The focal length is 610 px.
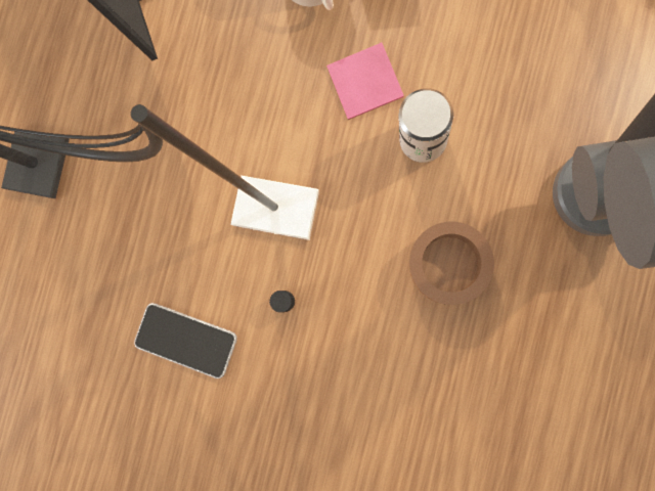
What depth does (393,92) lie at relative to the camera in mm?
857

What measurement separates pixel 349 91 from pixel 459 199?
219 millimetres

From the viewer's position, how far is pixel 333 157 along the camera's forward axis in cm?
86.6

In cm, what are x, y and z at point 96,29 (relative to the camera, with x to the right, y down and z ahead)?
(-35.4, -33.2, 93.2)

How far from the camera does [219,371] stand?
85.2cm

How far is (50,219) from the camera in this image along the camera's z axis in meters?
0.915

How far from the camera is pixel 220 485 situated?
846 mm

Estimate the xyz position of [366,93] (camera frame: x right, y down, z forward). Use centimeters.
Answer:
(5.6, -21.6, 86.2)

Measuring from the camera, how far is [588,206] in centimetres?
70.4

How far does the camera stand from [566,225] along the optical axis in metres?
0.816

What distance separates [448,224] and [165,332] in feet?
1.397

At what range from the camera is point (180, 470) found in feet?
2.806

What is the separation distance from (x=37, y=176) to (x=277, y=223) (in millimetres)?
374

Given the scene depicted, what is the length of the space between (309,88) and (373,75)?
0.307 ft

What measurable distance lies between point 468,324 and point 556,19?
0.441 meters

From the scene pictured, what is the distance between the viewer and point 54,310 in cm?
90.1

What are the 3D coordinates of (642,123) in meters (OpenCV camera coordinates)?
(0.293, -0.114, 0.562)
